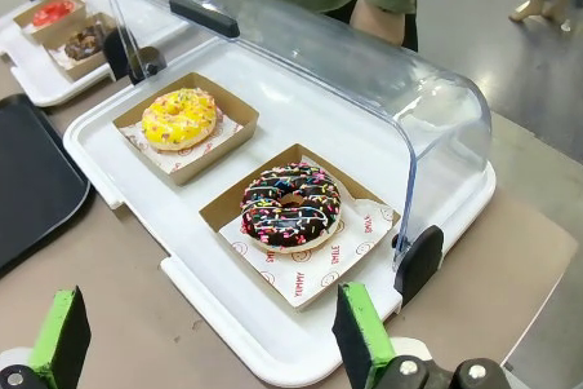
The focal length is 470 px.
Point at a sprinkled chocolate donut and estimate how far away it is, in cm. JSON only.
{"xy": [289, 208], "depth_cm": 40.9}
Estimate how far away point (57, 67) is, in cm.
74.9
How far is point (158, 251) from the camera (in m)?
0.461
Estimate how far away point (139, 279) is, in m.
0.442
